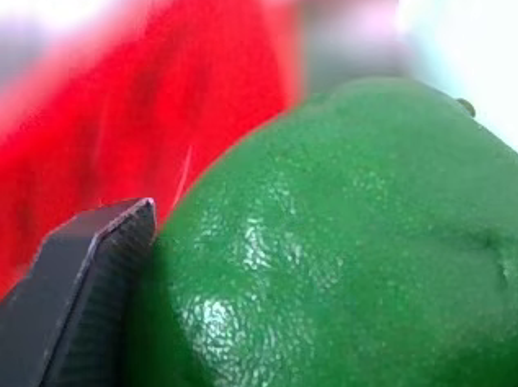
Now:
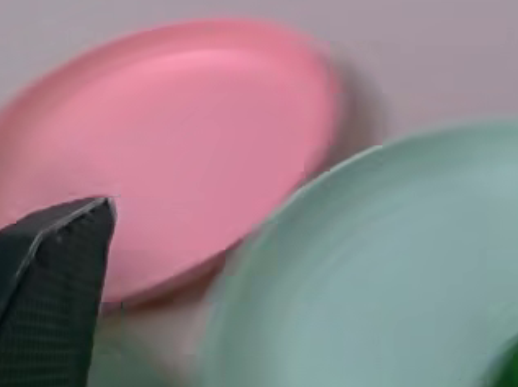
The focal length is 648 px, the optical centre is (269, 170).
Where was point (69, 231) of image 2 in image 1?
on the gripper
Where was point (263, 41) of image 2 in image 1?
out of view
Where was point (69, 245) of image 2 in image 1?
on the gripper
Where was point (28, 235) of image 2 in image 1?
on the gripper
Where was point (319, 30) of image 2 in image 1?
out of view
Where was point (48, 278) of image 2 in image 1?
on the gripper
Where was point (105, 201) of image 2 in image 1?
on the gripper
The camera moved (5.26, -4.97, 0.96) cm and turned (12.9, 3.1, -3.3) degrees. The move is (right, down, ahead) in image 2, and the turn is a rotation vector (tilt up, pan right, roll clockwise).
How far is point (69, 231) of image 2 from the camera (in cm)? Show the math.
Match in image 1: it moves with the camera, so can't triangulate
Depth ≈ 8.3 cm
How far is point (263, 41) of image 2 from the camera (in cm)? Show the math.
Match in image 1: out of view, so can't triangulate
Depth ≈ 35.1 cm
